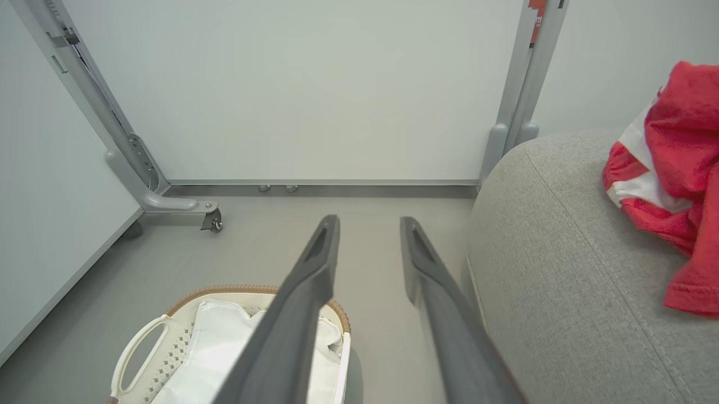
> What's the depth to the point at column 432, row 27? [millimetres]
about 538 mm
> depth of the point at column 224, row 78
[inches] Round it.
about 26 in
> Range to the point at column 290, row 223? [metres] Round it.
about 0.82 m
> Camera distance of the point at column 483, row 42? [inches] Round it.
about 21 in
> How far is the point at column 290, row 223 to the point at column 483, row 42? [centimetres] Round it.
about 64 cm
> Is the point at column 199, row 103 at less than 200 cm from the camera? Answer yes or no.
yes
